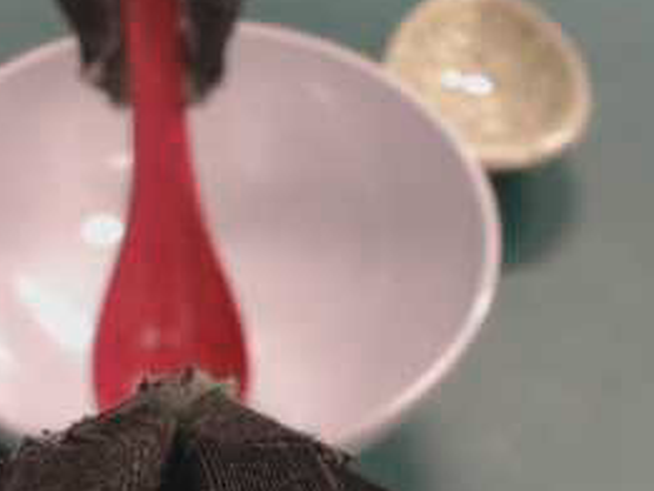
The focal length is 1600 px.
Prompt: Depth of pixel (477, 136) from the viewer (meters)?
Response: 0.420 metres

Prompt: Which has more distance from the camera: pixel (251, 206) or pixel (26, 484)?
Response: Pixel (251, 206)

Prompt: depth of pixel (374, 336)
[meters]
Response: 0.357 metres

